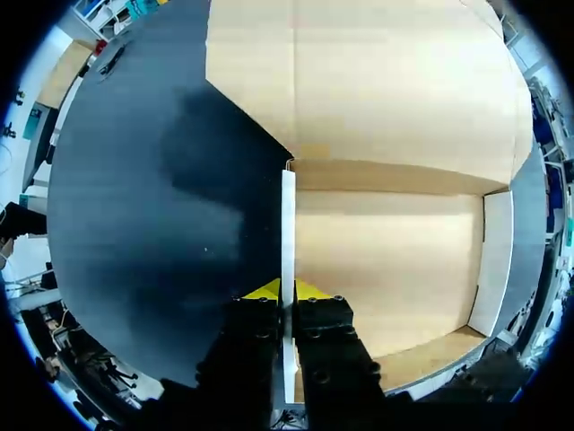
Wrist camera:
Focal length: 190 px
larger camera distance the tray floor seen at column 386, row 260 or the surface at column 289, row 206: The tray floor seen at column 386, row 260.
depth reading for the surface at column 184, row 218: 4.6in.
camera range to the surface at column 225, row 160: 4.6in.
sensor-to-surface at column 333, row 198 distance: 4.6in.
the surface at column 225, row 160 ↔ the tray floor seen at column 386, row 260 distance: 5.0in.
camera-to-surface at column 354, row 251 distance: 4.5in.
